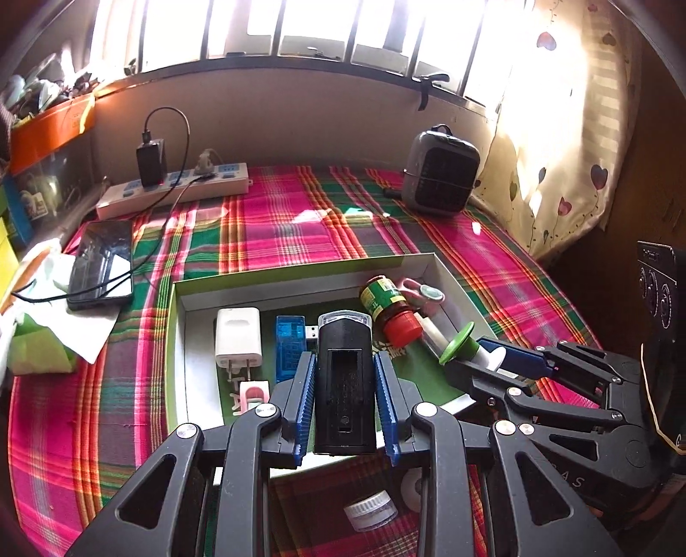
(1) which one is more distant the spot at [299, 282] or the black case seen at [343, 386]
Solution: the spot at [299, 282]
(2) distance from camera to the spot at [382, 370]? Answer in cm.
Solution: approx. 10.1 centimeters
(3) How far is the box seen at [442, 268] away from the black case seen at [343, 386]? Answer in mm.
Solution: approx. 184 millimeters
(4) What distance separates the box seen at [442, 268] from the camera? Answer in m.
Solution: approx. 0.245 meters
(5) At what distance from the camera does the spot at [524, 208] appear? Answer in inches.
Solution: approx. 19.8 inches
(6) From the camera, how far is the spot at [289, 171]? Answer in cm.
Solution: approx. 43.8 centimeters
